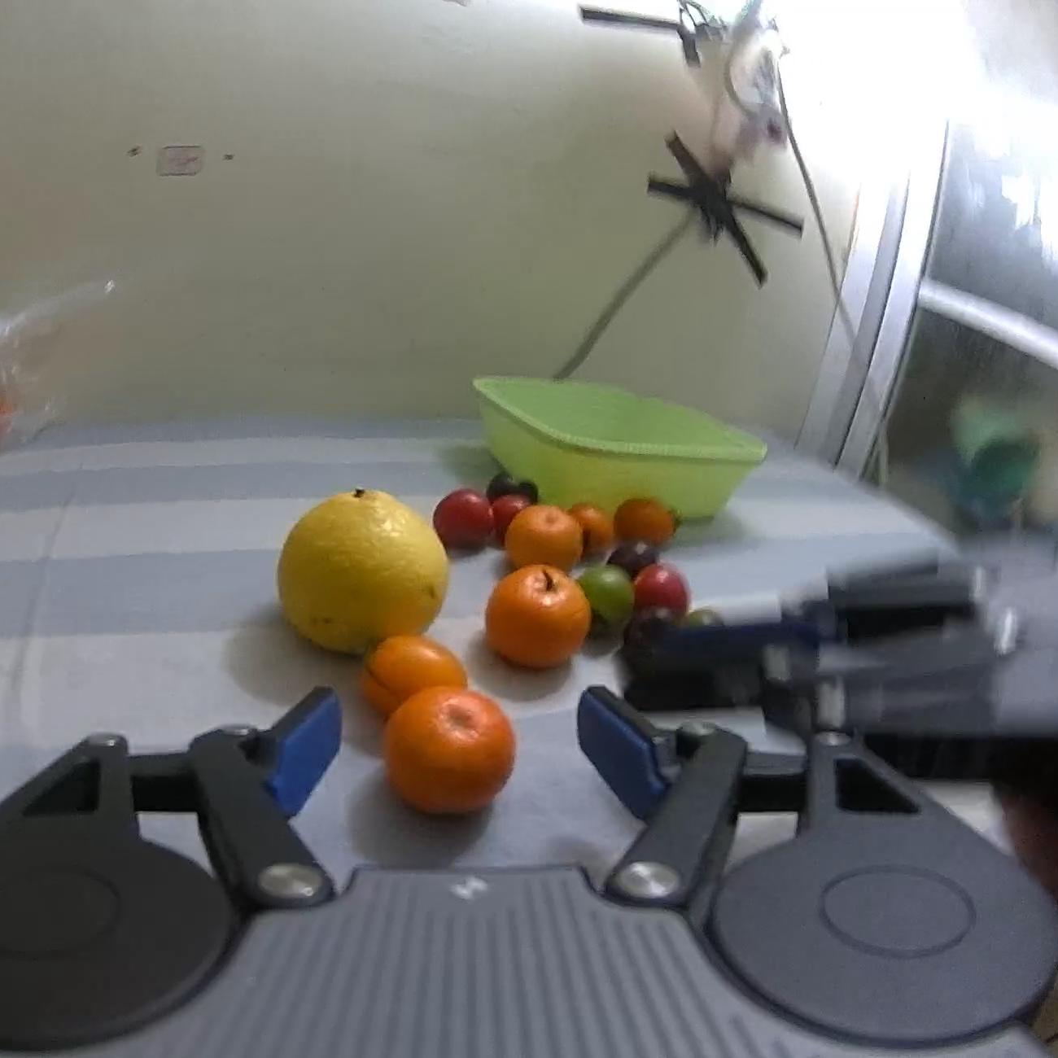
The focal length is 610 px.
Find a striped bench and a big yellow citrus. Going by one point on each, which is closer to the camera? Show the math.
Striped bench: pixel (49, 587), depth ≈ 23.8 cm
Big yellow citrus: pixel (362, 570), depth ≈ 20.5 cm
Comparison: 20.5 < 23.8
Closer: big yellow citrus
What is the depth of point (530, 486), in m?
0.339
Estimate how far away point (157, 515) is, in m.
0.313
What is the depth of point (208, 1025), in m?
0.038
